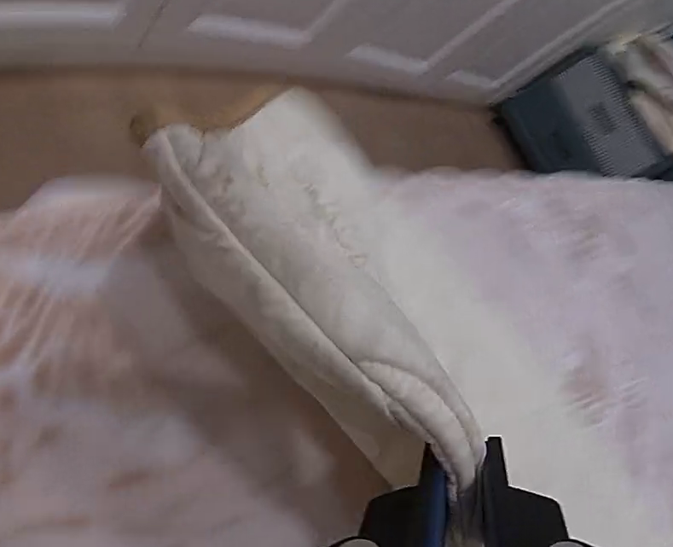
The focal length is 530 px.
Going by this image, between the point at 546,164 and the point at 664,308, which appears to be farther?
the point at 546,164

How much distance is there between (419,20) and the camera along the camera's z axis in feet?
3.414

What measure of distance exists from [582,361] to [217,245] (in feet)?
0.920

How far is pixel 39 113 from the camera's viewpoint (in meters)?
0.675

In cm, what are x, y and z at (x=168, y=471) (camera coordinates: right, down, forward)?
(-4.8, 5.1, 13.1)

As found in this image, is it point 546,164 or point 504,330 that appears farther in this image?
point 546,164

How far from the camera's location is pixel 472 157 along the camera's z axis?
1.454 m

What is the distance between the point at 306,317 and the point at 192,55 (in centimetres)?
87.7

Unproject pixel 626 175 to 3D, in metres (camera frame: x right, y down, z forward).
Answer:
(0.834, -0.307, 1.360)

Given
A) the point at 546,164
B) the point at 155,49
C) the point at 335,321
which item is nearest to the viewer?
the point at 335,321

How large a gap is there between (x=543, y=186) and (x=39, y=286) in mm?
410

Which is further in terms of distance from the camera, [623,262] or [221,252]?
[623,262]

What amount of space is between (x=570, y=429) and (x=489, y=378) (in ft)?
0.253

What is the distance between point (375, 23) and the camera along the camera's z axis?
1.001 m

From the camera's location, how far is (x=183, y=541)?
0.124 metres

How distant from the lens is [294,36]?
93.8cm

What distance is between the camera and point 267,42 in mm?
924

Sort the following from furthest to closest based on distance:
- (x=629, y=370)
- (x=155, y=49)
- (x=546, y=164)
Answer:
(x=546, y=164)
(x=155, y=49)
(x=629, y=370)

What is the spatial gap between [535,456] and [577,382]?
0.087m

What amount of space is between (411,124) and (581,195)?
89.8 cm

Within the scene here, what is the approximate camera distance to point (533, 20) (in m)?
1.192

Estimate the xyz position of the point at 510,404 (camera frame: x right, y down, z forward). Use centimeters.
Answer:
(8.8, 6.7, 25.2)

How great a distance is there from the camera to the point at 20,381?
117mm
